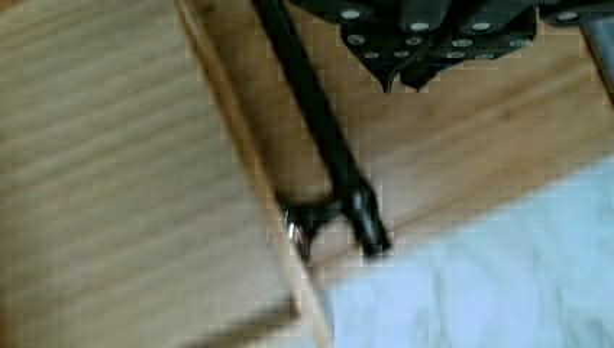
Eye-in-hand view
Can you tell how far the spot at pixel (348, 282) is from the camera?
~368 mm.
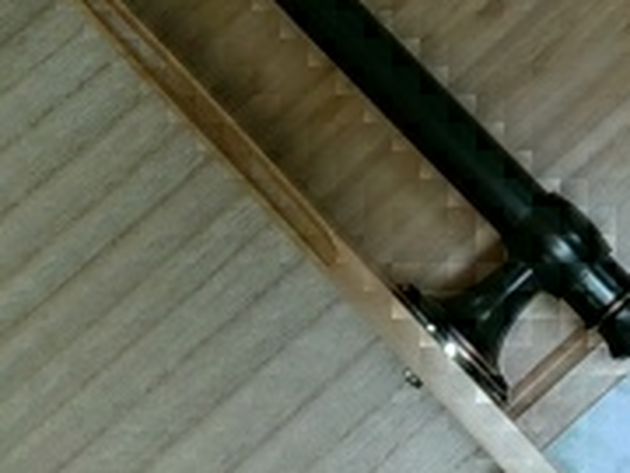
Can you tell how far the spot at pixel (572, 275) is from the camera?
~351 mm.
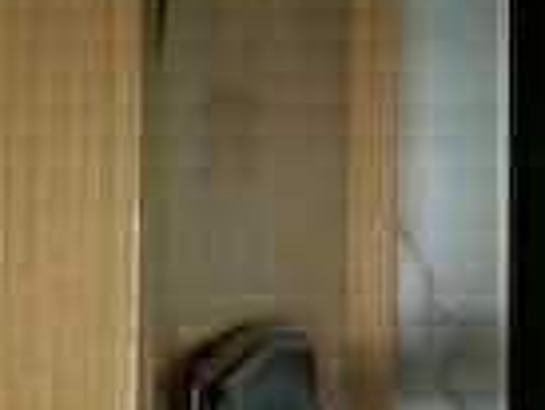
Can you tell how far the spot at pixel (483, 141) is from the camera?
~237 mm.
